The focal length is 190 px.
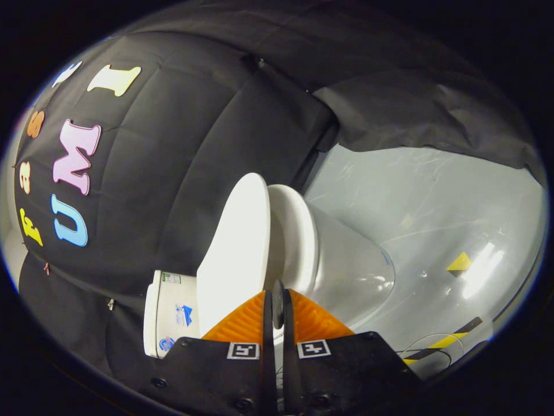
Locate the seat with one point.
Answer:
(299,234)

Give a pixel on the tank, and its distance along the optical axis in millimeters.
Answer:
[169, 312], 380 millimeters

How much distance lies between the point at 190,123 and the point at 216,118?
0.113 m

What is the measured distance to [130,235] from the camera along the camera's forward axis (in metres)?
0.715

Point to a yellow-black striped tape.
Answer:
[443, 342]

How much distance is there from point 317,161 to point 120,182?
0.999 metres

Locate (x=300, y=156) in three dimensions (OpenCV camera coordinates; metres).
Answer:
(0.128, -0.312, 0.952)

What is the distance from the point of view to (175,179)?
717 millimetres

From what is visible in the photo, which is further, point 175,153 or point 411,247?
point 175,153

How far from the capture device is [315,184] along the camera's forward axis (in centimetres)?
90.8

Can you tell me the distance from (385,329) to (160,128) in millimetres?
1111

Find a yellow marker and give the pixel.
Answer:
(459,263)

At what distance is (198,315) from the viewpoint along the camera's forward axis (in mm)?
418

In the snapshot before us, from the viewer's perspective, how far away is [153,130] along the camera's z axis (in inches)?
22.10

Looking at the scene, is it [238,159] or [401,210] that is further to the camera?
[238,159]

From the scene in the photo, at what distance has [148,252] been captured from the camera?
2.642 feet

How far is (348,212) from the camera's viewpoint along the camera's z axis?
2.242 feet

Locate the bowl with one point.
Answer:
(356, 271)

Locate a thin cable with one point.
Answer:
(420,345)

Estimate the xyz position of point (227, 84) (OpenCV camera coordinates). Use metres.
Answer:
(-0.208, -0.608, 0.596)

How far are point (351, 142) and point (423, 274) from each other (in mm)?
741

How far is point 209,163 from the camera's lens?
754 millimetres

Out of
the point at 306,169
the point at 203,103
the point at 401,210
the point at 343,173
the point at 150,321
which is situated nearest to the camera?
the point at 150,321
